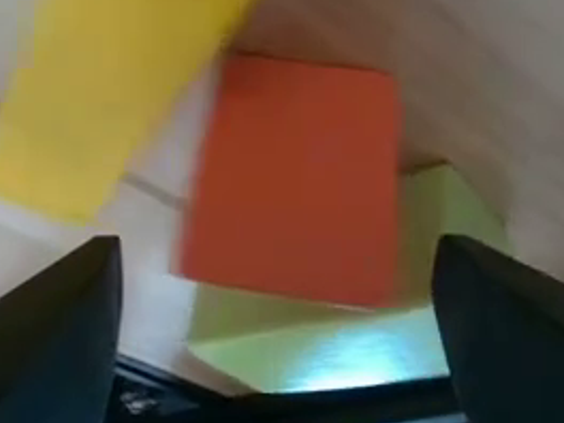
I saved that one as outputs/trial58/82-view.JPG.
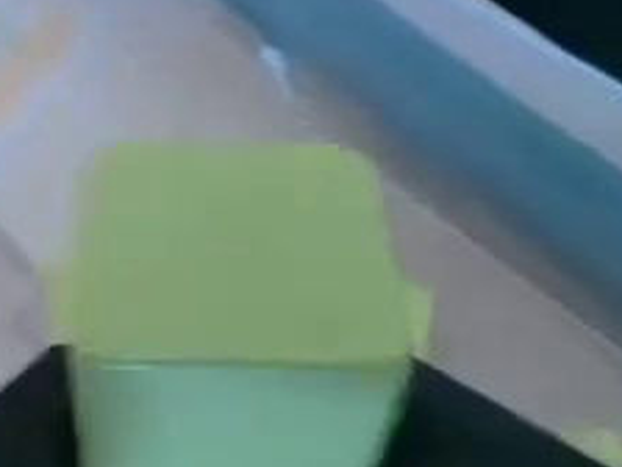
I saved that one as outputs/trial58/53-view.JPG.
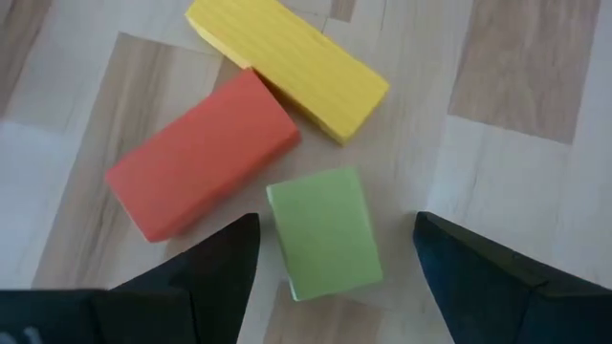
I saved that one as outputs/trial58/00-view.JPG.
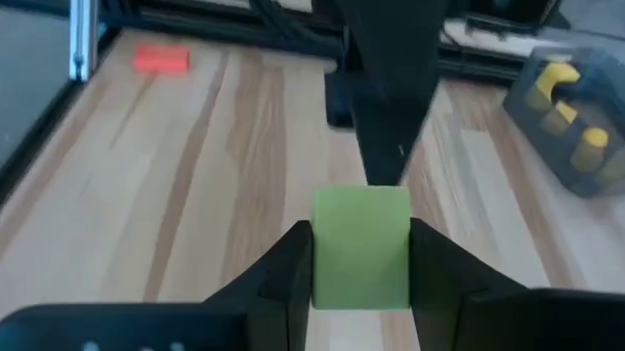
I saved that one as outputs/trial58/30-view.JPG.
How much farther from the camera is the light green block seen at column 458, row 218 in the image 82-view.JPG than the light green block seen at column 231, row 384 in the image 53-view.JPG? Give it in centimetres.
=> 5.6 cm
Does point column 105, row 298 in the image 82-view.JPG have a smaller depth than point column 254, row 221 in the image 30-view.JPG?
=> yes
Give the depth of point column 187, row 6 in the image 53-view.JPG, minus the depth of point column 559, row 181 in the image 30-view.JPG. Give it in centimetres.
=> -12.5 cm
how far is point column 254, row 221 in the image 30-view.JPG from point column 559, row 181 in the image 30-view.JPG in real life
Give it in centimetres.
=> approx. 37.7 cm
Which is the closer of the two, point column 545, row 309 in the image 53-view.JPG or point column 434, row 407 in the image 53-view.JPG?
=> point column 434, row 407 in the image 53-view.JPG
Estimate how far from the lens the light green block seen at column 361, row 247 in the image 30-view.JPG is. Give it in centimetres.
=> approx. 9.5 cm
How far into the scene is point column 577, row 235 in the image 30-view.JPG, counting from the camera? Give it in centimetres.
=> approx. 36.0 cm
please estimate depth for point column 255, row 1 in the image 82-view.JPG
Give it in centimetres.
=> approx. 11.0 cm
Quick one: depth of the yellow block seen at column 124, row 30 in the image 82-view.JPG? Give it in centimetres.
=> approx. 9.6 cm
